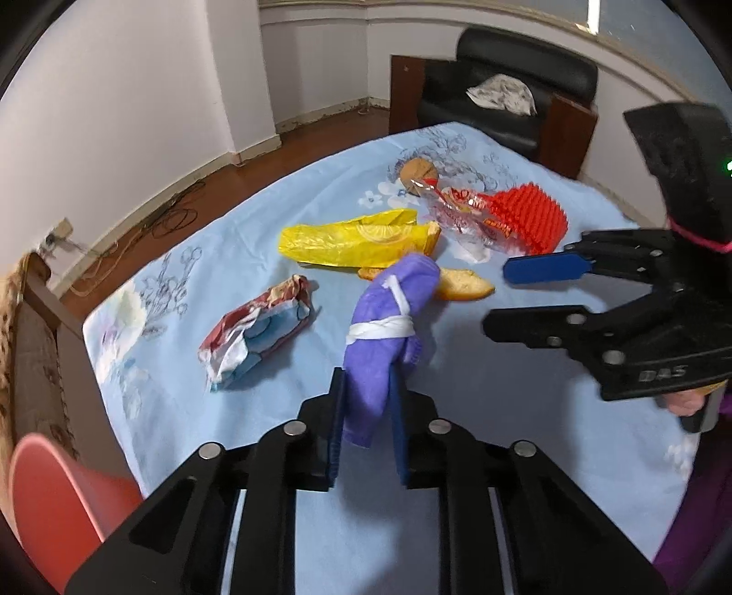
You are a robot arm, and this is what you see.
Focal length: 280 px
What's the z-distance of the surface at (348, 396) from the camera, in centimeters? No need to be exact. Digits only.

12

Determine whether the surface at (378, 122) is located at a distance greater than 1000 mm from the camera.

Yes

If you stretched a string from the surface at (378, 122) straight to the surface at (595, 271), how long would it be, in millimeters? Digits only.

1984

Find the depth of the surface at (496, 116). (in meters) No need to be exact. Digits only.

0.85

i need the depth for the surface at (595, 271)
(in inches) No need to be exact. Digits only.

5

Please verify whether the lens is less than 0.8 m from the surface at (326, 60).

No

